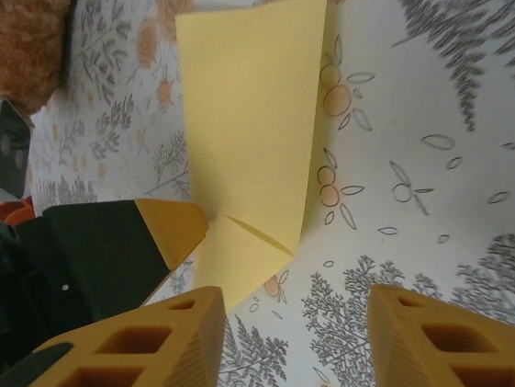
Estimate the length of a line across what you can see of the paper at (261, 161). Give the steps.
Physical span ≈ 12.2 cm
Endpoints: (251, 9), (270, 276)
Span in the image = √((270 - 251)² + (276 - 9)²) = 268 px
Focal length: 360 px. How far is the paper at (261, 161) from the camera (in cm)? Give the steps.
Distance = focal length · physical span / span in the image = 360 · 12.2 / 268 = 16.4 cm
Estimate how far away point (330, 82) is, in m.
0.14
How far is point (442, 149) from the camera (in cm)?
11.1
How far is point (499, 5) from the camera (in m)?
0.10
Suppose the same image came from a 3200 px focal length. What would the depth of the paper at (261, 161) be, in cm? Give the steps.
Distance = focal length · physical span / span in the image = 3200 · 12.2 / 268 = 145.7 cm
